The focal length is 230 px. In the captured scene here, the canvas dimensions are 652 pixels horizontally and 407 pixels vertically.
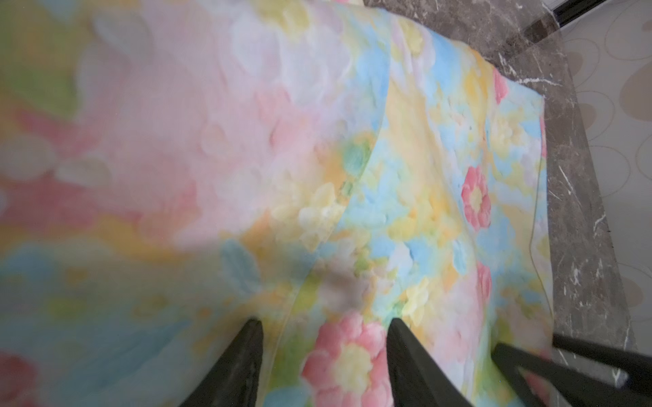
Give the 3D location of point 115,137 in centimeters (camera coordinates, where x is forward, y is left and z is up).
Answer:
(7.2, 6.6, 2.0)

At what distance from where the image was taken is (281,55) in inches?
3.51

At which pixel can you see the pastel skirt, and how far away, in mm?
[441, 175], 148 mm

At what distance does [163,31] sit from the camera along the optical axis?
0.074m

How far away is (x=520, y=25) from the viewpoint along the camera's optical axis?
341mm

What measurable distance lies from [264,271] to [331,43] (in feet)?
0.321

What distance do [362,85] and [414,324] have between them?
11.9 cm

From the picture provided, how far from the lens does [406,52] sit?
0.136 m

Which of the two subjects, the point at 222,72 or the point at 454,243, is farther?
the point at 454,243

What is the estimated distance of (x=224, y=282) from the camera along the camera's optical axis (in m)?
0.094

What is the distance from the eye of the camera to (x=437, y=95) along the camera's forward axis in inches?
6.07

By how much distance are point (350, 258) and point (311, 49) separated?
0.293 ft

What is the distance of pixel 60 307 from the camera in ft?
0.237

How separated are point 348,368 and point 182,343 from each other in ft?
0.230

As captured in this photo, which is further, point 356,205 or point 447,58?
point 447,58

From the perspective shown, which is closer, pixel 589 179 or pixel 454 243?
pixel 454 243

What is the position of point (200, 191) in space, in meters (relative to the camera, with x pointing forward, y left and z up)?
(0.085, 0.046, 0.004)

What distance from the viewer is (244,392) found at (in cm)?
7.8
